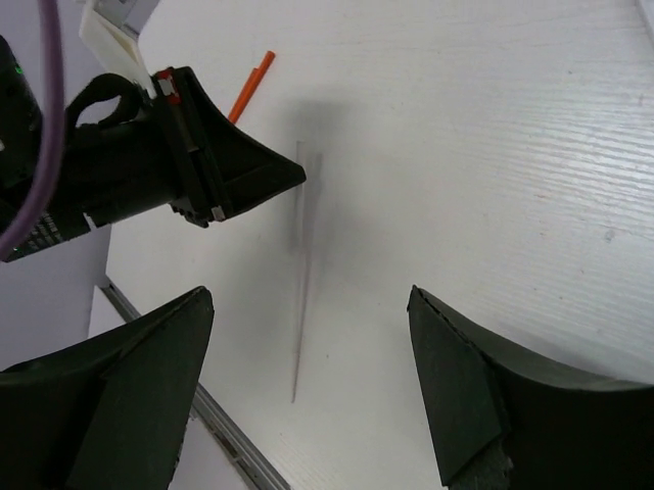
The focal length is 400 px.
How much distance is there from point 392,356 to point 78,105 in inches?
10.17

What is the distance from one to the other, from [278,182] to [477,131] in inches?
5.71

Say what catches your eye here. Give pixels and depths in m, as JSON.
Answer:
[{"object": "utensil", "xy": [304, 306], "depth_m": 0.358}, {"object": "red-orange handle", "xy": [251, 88], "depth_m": 0.422}]

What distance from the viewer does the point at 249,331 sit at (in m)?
0.416

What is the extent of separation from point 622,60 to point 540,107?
0.041 m

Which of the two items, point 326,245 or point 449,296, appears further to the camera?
point 326,245

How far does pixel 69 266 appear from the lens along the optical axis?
747mm

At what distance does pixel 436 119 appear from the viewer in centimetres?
27.1

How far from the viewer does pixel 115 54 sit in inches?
9.04

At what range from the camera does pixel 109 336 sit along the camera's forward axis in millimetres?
96

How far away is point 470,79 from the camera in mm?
255

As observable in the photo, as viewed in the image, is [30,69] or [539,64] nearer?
[539,64]

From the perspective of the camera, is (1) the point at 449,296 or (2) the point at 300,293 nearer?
(1) the point at 449,296

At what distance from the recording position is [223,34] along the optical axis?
18.70 inches

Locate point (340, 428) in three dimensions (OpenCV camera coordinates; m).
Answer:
(0.011, 0.144, 0.323)

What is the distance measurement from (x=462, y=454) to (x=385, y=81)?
0.907 ft

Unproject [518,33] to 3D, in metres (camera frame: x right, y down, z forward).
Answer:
(0.114, -0.130, 0.235)

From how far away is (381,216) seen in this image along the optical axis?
302mm
